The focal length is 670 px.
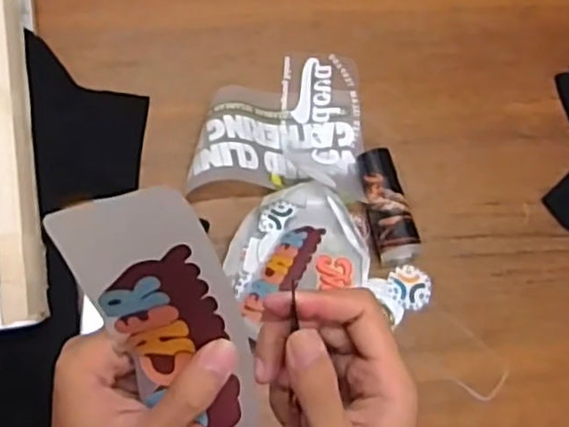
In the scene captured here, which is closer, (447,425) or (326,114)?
(447,425)

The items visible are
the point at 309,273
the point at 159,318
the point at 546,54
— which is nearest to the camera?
the point at 159,318

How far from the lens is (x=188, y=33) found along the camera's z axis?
3.039 ft

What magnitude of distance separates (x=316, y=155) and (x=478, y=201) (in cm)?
21.7

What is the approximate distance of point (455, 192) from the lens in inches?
35.60

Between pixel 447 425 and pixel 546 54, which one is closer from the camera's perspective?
pixel 447 425

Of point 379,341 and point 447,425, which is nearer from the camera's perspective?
point 379,341

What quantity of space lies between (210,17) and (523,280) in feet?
1.79

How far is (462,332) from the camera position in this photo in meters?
0.85

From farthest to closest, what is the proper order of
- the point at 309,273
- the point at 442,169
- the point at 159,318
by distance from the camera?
the point at 442,169 → the point at 309,273 → the point at 159,318

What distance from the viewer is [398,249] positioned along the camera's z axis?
0.85 m

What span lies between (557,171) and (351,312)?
2.373ft

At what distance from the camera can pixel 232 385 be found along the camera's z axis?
0.32 meters

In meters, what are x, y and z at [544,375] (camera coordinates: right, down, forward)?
(0.314, 0.197, 0.867)

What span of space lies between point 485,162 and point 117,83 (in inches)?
19.69

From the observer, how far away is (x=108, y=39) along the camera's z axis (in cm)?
89.8

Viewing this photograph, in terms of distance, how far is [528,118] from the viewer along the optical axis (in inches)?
38.35

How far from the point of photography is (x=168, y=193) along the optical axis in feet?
0.80

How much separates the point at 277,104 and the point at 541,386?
0.48 m

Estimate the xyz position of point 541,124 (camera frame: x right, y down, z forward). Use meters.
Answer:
(0.351, -0.123, 0.974)

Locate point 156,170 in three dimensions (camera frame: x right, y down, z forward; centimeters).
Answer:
(-16.5, -5.5, 84.8)

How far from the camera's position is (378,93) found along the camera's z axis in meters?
0.94

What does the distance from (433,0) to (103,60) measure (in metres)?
0.49
